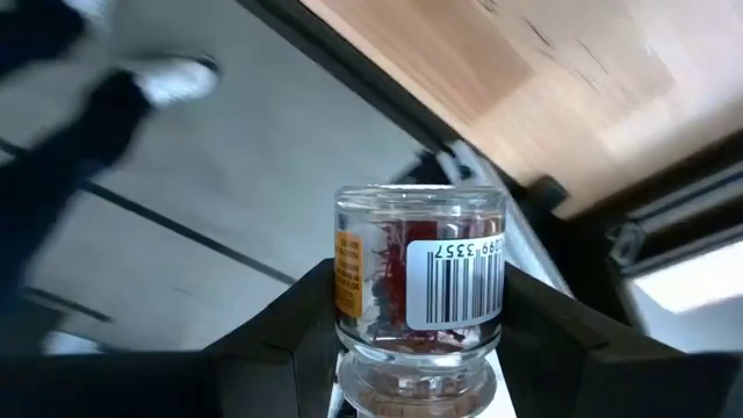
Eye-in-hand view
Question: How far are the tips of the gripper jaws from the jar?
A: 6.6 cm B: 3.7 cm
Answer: B

